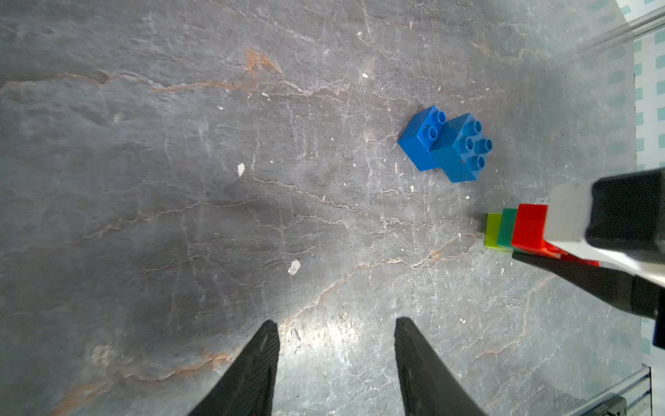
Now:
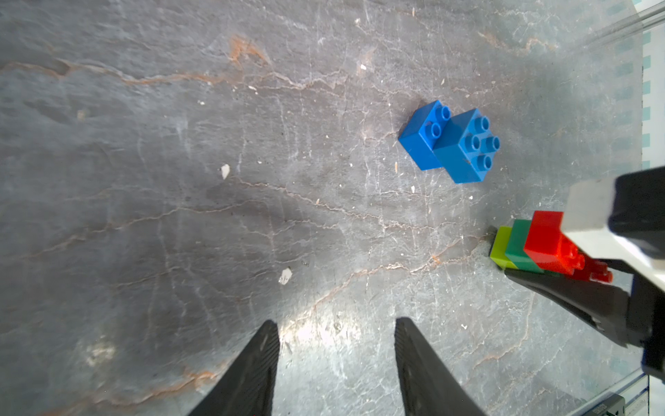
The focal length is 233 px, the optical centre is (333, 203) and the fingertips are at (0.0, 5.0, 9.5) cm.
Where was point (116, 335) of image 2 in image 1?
[143, 316]
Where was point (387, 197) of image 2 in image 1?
[387, 196]
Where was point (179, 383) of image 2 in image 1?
[199, 363]
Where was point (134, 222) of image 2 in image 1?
[161, 214]
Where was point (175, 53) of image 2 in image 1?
[198, 64]
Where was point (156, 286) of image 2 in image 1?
[179, 272]
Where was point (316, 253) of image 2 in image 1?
[322, 246]
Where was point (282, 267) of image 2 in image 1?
[292, 258]
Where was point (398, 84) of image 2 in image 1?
[397, 91]
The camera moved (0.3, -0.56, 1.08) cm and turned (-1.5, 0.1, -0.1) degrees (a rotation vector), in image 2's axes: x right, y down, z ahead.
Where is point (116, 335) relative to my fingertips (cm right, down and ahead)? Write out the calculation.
Match in image 1: (143, 316)
Lens distortion: small
Without the rotation = (143, 316) rotated by (1.5, -0.1, 0.1) degrees = (144, 308)
Parallax in x = 144 - 116 = 28 px
Pixels from centre = 144 - 333 = -189 px
Depth = (focal length × move right - pixels from centre × move ahead) / parallax = (233 × 0.3 - (-189) × 1.08) / 28 = (69.9 - (-204.12)) / 28 = 274.02 / 28 = 9.8 cm
Right of the camera ≈ -9.2 cm
Down from the camera ≈ 5.2 cm
From the fingertips = (right, down, depth) - fingertips = (-9.2, 5.2, 9.8) - (0.0, 5.0, 9.5) = (-9.2, 0.2, 0.3) cm
Between the fingers? no
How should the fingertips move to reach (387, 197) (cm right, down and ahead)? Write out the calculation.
Match in image 1: (387, 196)
Lens distortion: small
Without the rotation = (387, 196) rotated by (1.5, -0.1, 0.1) degrees = (387, 190)
Parallax in y = 190 - 197 = -7 px, too small to triangulate
Depth by eye ≈ 16.2 cm
Right of the camera = (x - centre x) × depth / focal length = (387 - 333) × 16.2 / 233 = 3.8 cm
Down from the camera = (y - centre y) × depth / focal length = (197 - 203) × 16.2 / 233 = -0.4 cm
From the fingertips = (right, down, depth) - fingertips = (3.8, -0.4, 16.2) - (0.0, 5.0, 9.5) = (3.8, -5.4, 6.7) cm
Between the fingers? no
